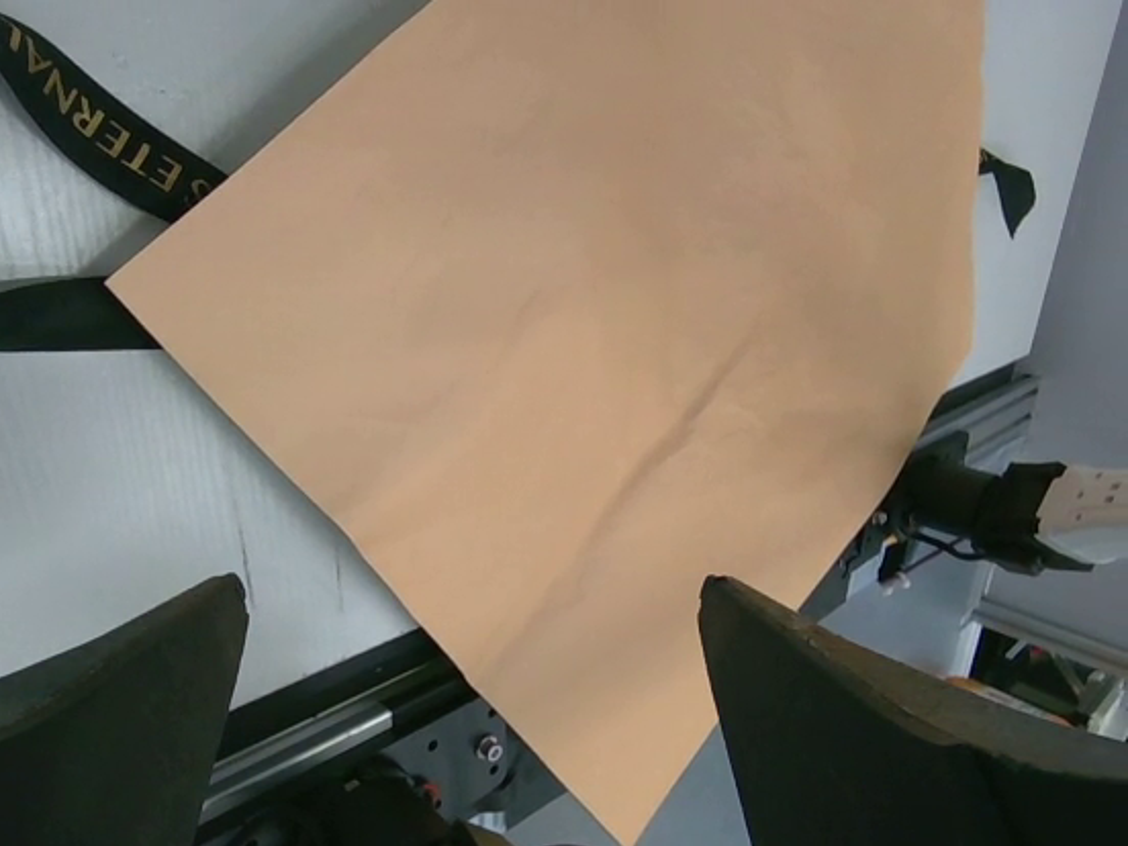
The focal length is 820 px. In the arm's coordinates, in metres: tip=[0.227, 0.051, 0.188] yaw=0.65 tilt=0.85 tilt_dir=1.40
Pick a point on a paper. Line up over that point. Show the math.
Paper: at (589, 301)
Going straight down, the gripper lands at: (144, 413)
Offset right in the image ≈ 0.212 m
Offset up in the image ≈ 0.022 m
Image right, in the arm's axes = (cos(yaw), sin(yaw)) = (cos(0.65), sin(0.65)) = (0.796, 0.605)
Image up, in the arm's axes = (-sin(yaw), cos(yaw)) = (-0.605, 0.796)
Move = offset right × image right + offset up × image up = 0.212 × (0.796, 0.605) + 0.022 × (-0.605, 0.796) = (0.155, 0.146) m
Target = tip + move = (0.227, 0.051) + (0.155, 0.146) = (0.382, 0.197) m
Length of the move = √(0.155² + 0.146²) = 0.213 m
Lined up to begin with (within 0.02 m)? 0.213 ≥ 0.02, so no
